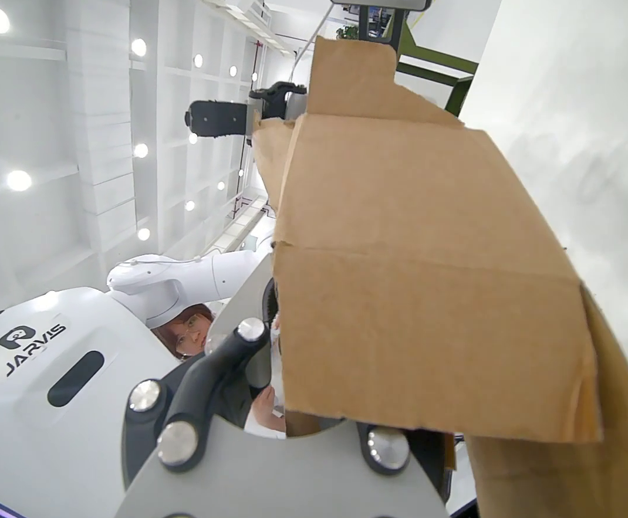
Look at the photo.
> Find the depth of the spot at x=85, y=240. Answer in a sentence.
The camera sees the spot at x=85, y=240 at a depth of 375.8 centimeters.
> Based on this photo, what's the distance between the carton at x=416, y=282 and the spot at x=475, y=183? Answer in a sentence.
Between the carton at x=416, y=282 and the spot at x=475, y=183, the distance is 3.7 centimeters.
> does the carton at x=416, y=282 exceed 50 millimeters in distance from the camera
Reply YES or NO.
YES.
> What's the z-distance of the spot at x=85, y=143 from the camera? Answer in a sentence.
From the lens, the spot at x=85, y=143 is about 326.3 centimeters away.
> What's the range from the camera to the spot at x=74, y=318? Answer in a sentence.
The estimated depth of the spot at x=74, y=318 from the camera is 31.4 centimeters.
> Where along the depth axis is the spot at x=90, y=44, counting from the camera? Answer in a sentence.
From the viewpoint of this photo, the spot at x=90, y=44 is 292.3 centimeters away.
